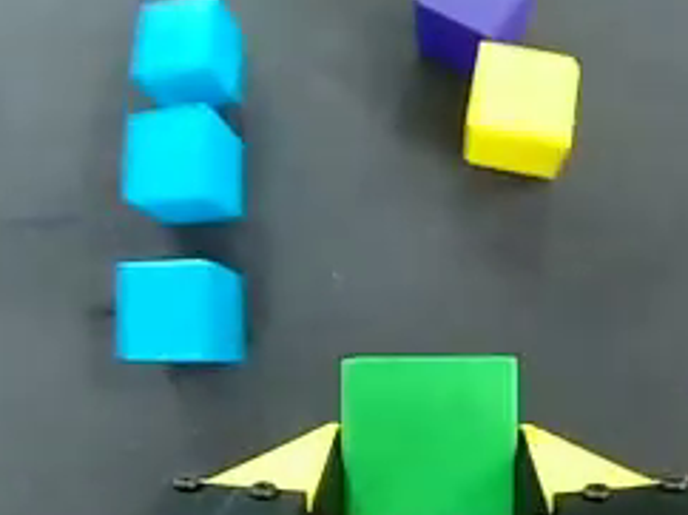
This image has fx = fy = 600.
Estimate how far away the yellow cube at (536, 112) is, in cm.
18.3
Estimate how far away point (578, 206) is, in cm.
20.0
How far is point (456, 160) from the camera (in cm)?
20.5
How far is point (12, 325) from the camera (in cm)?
19.4
